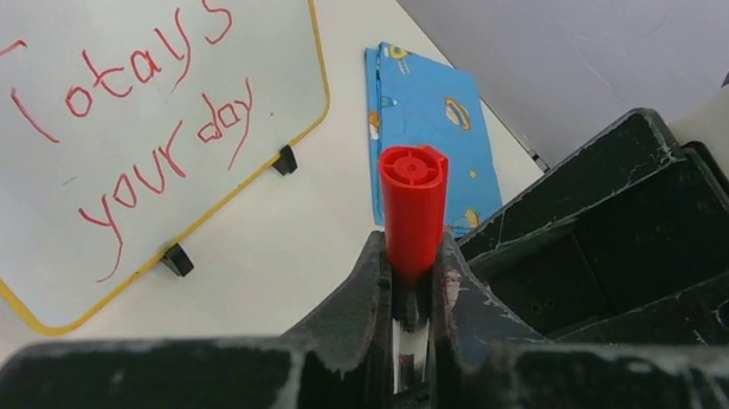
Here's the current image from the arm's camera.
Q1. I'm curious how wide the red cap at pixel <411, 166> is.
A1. Approx. 1.2 cm.

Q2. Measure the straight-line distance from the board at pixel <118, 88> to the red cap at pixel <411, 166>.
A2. Approx. 34.4 cm.

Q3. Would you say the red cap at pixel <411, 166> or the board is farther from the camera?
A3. The board.

